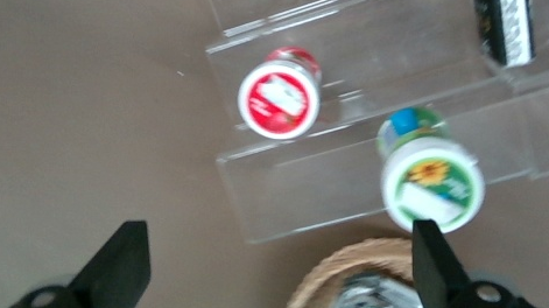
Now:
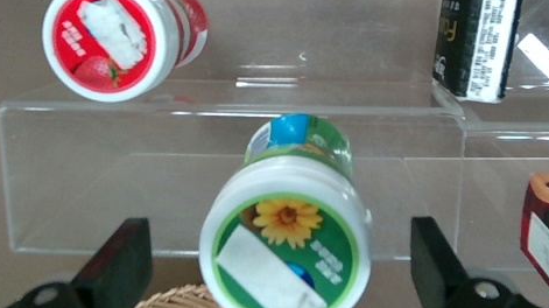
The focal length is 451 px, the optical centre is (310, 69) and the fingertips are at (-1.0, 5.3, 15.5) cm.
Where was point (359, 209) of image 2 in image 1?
[468, 156]
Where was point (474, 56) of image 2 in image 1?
[506, 38]
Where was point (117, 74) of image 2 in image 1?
[291, 119]
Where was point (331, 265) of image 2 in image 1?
[460, 188]
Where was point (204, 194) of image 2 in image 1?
[360, 175]
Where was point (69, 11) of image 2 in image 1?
[252, 91]
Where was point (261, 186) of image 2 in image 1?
[410, 159]
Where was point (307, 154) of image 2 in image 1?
[425, 134]
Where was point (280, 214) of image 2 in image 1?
[424, 170]
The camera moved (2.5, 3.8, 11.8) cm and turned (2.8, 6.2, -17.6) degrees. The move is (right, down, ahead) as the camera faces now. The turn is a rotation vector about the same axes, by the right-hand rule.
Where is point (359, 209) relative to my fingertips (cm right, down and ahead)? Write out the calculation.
Same point in image 1: (468, 156)
Lens distortion: small, but the point shifts too little to triangulate reliably
Estimated depth ≈ 14.0 cm
Right of the camera = (x - centre x) * depth / focal length = (359 - 310) * 14.0 / 451 = 1.5 cm
Down from the camera = (y - centre y) * depth / focal length = (209 - 69) * 14.0 / 451 = 4.3 cm
From the fingertips = (right, down, depth) - fingertips = (1.5, 4.3, 14.0) - (-1.0, 5.3, 15.5) = (2.5, -1.0, -1.5) cm
Between the fingers? maybe
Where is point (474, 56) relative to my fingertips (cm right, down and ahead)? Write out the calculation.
Same point in image 1: (506, 38)
Lens distortion: small
Corrected for the turn = (506, 38) rotated by (-2.8, -6.2, 17.6) degrees = (448, 112)
Shift in y = 112 - 56 = 56 px
Pixels from centre = 112 - 69 = 43 px
Depth = (focal length * move down - pixels from centre * move ahead) / shift = (451 * 3.8 - 43 * 11.8) / 56 = (1713.8 - 507.4) / 56 = 1206.4 / 56 = 21.5 cm
Right of the camera = (x - centre x) * depth / focal length = (474 - 310) * 21.5 / 451 = 7.8 cm
Down from the camera = (y - centre y) * depth / focal length = (56 - 69) * 21.5 / 451 = -0.6 cm
From the fingertips = (right, down, depth) - fingertips = (7.8, -0.6, 21.5) - (-1.0, 5.3, 15.5) = (8.8, -5.9, 6.0) cm
Between the fingers? no
